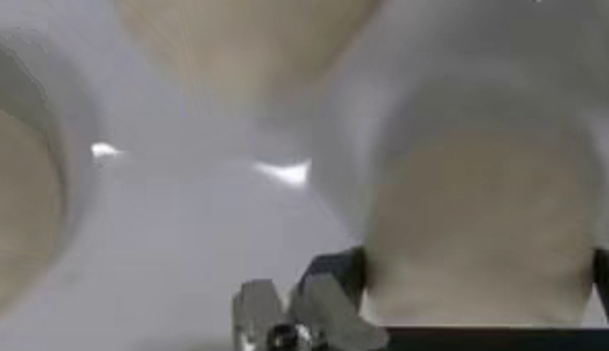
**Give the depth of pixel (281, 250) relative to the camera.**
24.9 centimeters

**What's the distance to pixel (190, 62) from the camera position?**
23.3 centimeters

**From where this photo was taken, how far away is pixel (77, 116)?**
24.8 centimeters

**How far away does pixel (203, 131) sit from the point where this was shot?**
24.4 centimeters

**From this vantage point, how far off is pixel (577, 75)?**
22.0 centimeters

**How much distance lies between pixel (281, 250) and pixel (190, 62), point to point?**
7.2 centimeters

